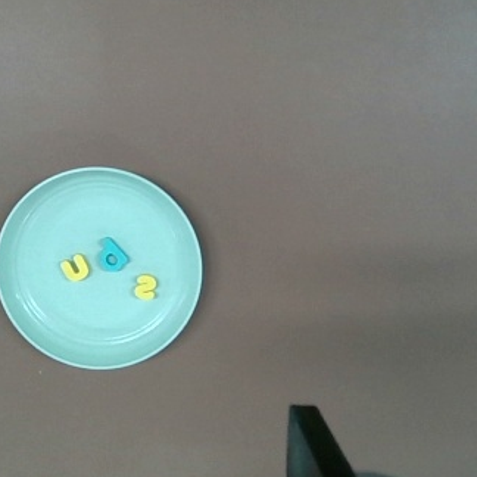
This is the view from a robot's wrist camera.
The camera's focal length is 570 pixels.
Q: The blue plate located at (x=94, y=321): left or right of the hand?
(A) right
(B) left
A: (B)
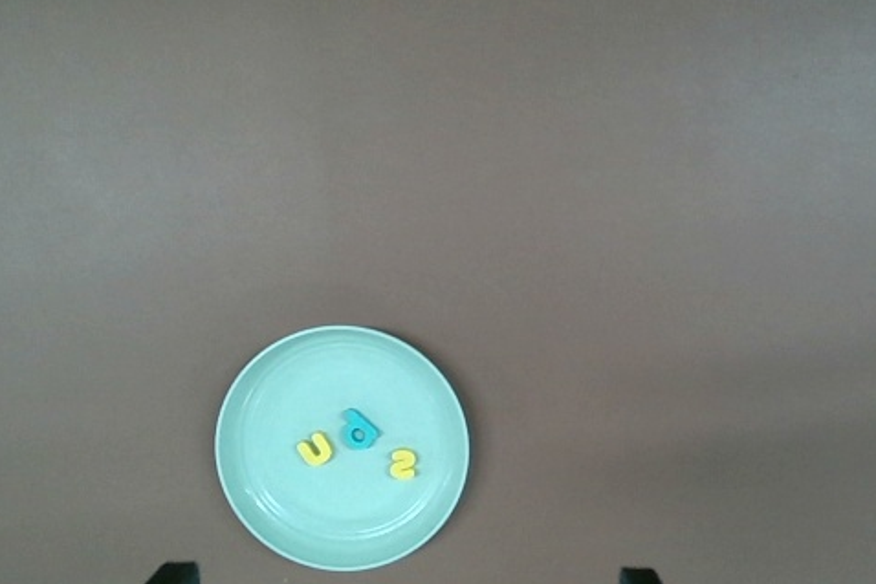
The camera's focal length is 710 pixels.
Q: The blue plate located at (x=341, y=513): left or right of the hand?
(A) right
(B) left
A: (B)
